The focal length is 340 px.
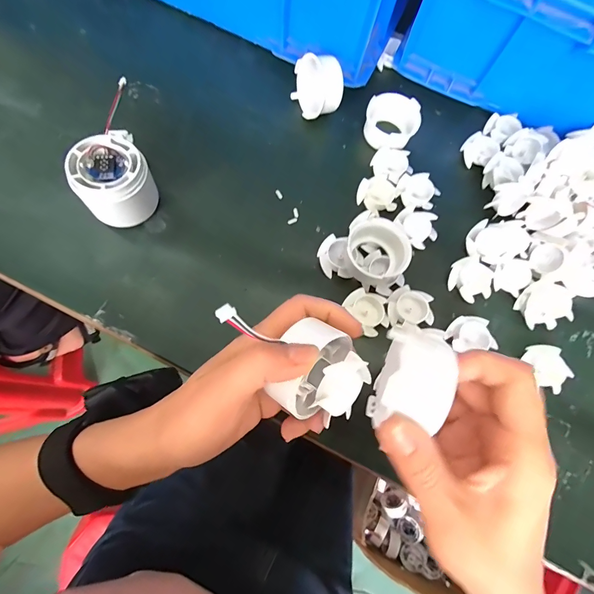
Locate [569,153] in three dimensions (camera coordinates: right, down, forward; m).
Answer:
(0.258, -0.135, 0.317)

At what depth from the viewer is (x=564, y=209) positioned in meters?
0.308

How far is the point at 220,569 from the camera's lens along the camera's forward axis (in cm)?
36.1

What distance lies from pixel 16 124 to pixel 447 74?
1.418 ft

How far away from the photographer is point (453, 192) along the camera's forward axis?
13.71 inches

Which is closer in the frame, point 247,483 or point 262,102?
point 262,102

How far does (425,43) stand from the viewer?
1.125 feet

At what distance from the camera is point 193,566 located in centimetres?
35.4

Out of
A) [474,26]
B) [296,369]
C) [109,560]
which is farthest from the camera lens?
[109,560]

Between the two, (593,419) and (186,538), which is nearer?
(593,419)

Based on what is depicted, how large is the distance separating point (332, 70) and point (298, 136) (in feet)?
0.222

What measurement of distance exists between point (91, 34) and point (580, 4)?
1.534 feet

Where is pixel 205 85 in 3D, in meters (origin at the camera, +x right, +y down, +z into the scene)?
(-0.098, -0.226, 0.360)

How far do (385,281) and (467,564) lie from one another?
0.204m

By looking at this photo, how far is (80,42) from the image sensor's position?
1.197 ft

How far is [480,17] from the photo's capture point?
0.312 m

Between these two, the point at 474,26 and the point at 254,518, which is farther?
the point at 254,518

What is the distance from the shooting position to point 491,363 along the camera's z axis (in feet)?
0.550

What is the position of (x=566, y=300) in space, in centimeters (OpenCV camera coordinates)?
(23.6, 0.3, 29.4)

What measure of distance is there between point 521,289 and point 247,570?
1.351 feet

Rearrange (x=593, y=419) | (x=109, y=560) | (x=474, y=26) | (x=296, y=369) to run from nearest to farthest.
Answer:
1. (x=296, y=369)
2. (x=593, y=419)
3. (x=474, y=26)
4. (x=109, y=560)

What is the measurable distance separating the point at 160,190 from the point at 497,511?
0.334m

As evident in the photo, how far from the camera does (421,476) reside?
0.494 ft
